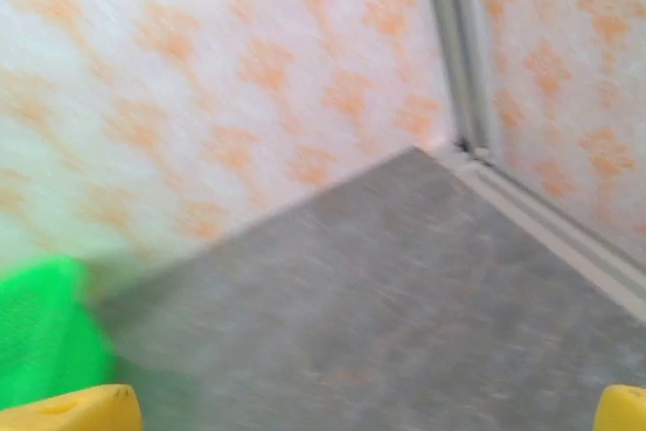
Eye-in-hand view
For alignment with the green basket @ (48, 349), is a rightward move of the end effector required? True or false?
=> False
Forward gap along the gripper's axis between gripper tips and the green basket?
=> 18.1 centimetres
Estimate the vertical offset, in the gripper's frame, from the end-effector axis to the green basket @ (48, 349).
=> Down by 13.8 centimetres
